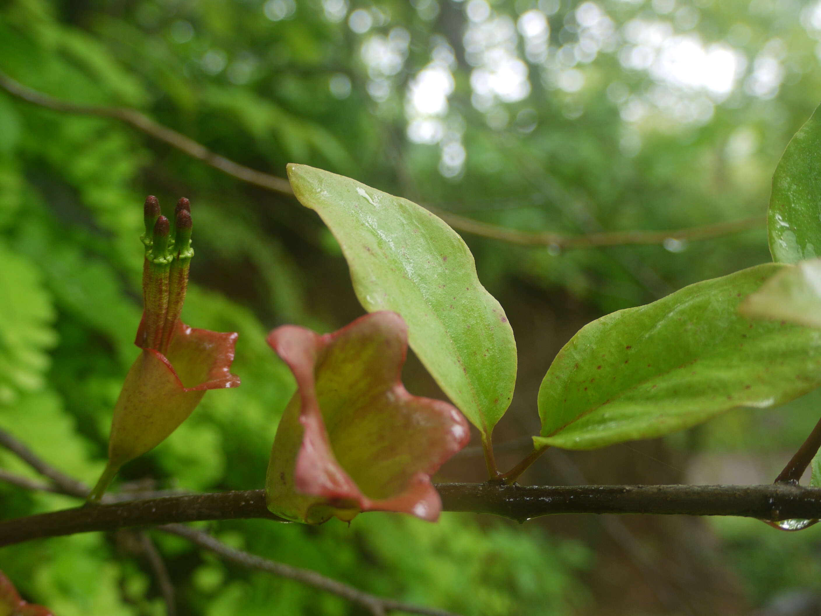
Whats the length of the cluster of buds at pixel (165,349)
Use centimetres. A rough figure will do. Number only. 3
